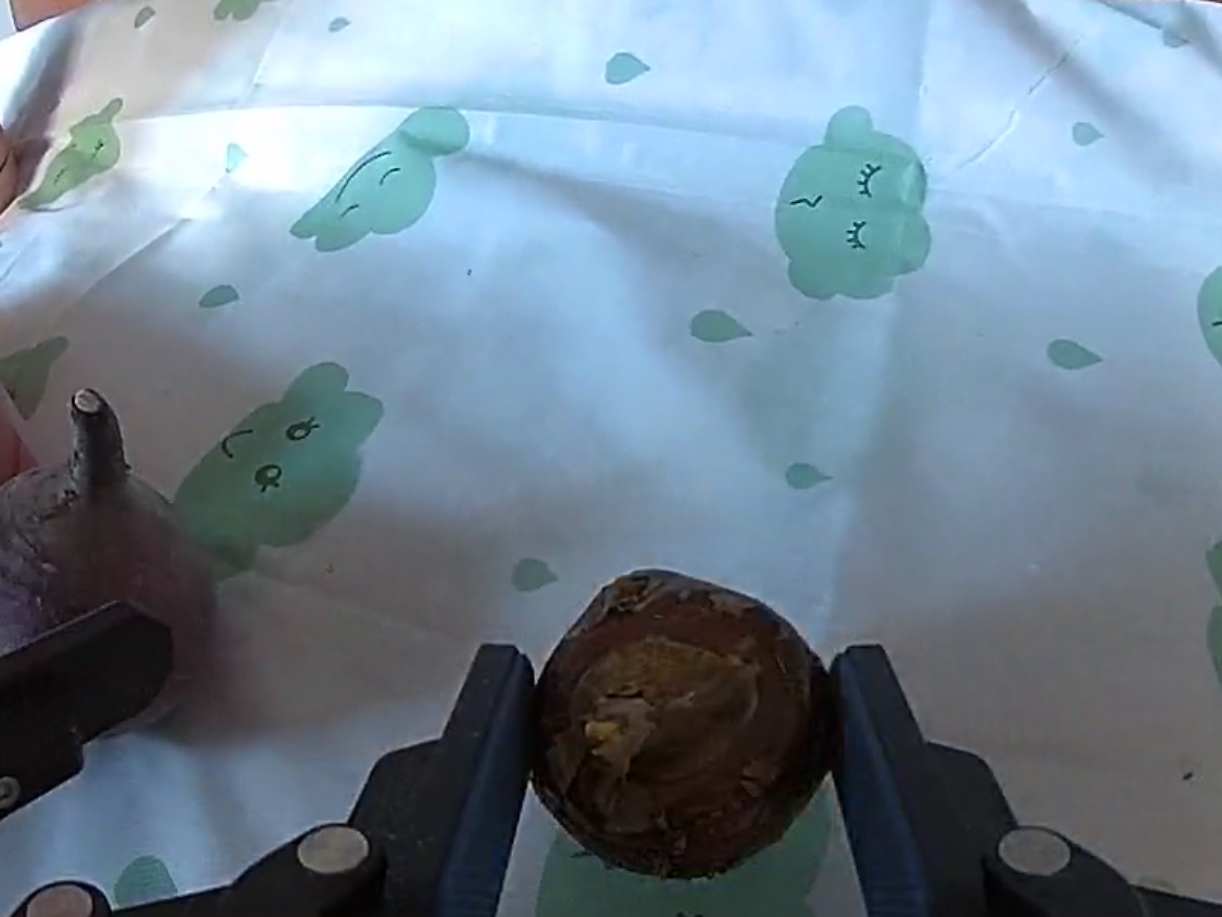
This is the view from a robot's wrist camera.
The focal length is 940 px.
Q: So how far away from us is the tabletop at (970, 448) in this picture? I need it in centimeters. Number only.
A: 18.9
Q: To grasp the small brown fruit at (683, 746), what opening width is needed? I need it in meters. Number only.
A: 0.036
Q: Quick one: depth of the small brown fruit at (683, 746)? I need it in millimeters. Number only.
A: 103
